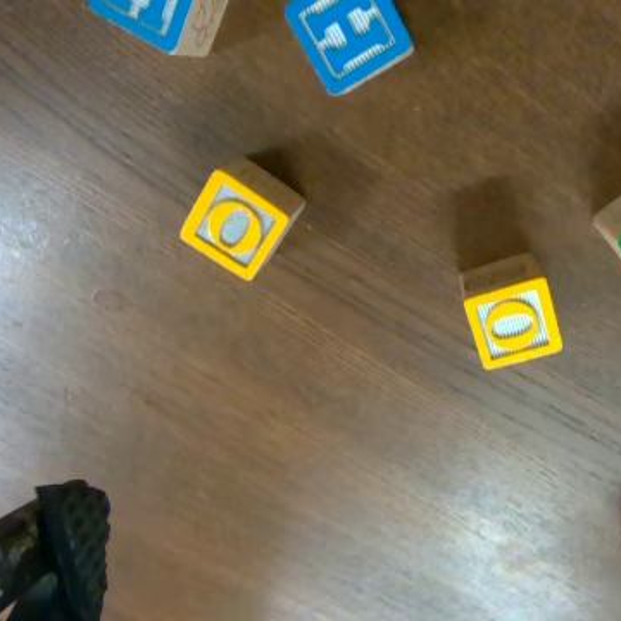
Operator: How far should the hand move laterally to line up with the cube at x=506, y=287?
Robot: Approximately 4.5 cm right.
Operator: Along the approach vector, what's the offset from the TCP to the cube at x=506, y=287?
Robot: Approx. 11.3 cm.
